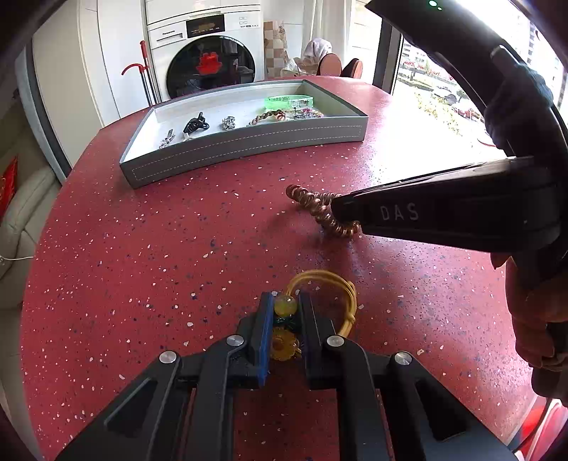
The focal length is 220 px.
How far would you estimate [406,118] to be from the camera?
0.33 metres

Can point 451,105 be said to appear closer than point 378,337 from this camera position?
No

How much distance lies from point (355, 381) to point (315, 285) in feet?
0.27

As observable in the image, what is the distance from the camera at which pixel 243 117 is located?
27.8 centimetres

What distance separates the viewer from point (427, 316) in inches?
4.76

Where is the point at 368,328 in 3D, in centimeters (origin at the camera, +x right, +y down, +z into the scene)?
(4.9, 5.2, 11.9)

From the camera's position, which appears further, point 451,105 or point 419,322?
point 451,105

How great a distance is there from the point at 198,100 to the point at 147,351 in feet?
1.24

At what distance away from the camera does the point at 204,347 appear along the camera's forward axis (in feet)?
0.37

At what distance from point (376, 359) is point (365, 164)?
0.662 ft

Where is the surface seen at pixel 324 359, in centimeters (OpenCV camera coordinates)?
(1.4, 4.2, 7.0)

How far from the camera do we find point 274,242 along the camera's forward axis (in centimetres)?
15.6

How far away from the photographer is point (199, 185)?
0.633 ft

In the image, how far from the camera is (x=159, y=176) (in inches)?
7.61

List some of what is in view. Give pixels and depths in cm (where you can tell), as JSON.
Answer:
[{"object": "yellow cord hair tie", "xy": [342, 284]}, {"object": "red speckled table", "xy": [159, 266], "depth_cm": 14.2}, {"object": "yellow bead", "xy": [284, 305], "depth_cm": 10.6}, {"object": "spiral tie", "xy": [312, 205]}]

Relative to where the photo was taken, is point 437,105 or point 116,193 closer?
point 116,193

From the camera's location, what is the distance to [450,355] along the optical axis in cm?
10.3

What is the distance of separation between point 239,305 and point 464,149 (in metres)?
0.45
